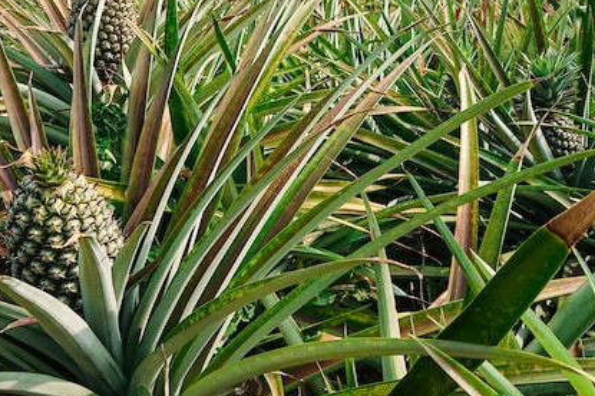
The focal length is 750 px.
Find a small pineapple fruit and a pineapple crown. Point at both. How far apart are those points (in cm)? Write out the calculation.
Small pineapple fruit: at (56, 225), depth ≈ 100.6 cm
Pineapple crown: at (554, 78), depth ≈ 151.7 cm
Difference across the image ≈ 87.9 cm
Depth difference = 151.7 − 100.6 = 51.1 cm
Straight-line distance = √(difference across the image² + depth difference²) = √(87.9² + 51.1²) = 101.7 cm
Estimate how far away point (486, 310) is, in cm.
74.6
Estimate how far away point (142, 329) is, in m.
1.051
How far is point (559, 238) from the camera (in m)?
0.688
